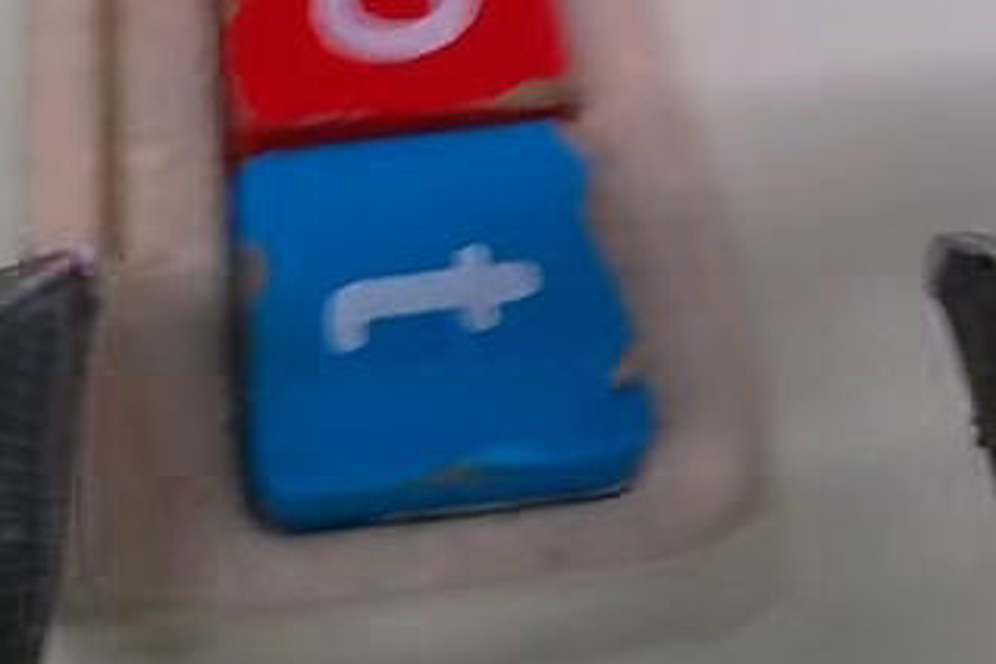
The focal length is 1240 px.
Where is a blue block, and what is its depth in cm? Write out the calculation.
Location: (436, 327)
Edges: (411, 139), (457, 509)
Span in pixels = √((457 - 411)² + (509 - 139)²) = 373 px
True span ≈ 3.2 cm
Depth = focal length · true span / span in pixels = 1240 · 3.2 / 373 = 10.6 cm
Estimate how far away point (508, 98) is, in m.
0.110
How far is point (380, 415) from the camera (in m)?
0.098
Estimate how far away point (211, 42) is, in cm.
12.1
